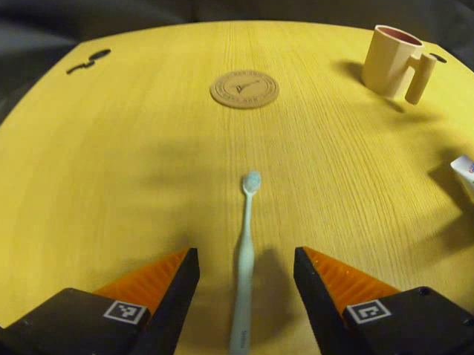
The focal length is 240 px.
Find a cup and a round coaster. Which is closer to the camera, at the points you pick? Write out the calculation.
Cup: pixel (396, 73), depth ≈ 26.9 cm
Round coaster: pixel (245, 88), depth ≈ 30.6 cm
Compare the depths: 26.9 < 30.6
Answer: cup
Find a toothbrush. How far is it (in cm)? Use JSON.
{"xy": [243, 261], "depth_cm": 15.0}
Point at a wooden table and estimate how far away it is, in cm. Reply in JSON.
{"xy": [83, 186], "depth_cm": 19.1}
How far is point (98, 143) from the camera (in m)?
0.232
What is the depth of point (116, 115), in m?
0.266
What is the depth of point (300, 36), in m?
0.456
